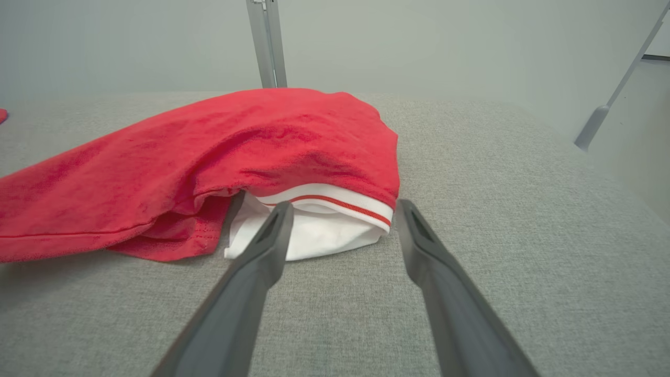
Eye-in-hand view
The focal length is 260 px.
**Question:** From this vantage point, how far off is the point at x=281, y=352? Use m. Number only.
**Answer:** 0.15

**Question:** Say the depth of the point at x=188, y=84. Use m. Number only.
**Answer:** 0.75

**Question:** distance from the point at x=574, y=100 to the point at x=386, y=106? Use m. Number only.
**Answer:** 0.73

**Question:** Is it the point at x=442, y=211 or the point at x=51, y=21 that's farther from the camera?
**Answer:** point at x=51, y=21

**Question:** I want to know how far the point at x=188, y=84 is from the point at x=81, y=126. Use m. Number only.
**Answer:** 0.48

